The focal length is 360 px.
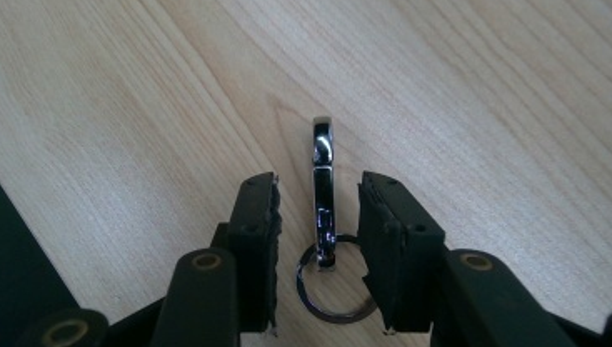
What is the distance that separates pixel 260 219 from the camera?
7.8 cm

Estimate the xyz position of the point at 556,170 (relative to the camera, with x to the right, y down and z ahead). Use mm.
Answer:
(83, -1, 124)

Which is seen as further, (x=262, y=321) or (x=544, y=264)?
(x=544, y=264)

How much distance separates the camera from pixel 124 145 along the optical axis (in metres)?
0.130

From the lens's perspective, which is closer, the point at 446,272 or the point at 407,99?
the point at 446,272

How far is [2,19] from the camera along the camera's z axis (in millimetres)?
137

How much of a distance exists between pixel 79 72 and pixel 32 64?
0.065 ft

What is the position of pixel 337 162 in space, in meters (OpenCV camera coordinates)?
(0.011, -0.004, 0.127)

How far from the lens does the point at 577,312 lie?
0.118m

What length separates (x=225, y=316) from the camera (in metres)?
0.056

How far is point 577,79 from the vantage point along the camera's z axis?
0.419 ft

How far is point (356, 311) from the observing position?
0.394 ft

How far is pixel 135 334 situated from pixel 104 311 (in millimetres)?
75

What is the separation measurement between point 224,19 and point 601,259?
15.3 centimetres

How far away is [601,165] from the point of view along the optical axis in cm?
12.4

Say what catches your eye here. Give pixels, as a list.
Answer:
- key ring [321,201]

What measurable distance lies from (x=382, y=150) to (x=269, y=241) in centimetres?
6.3
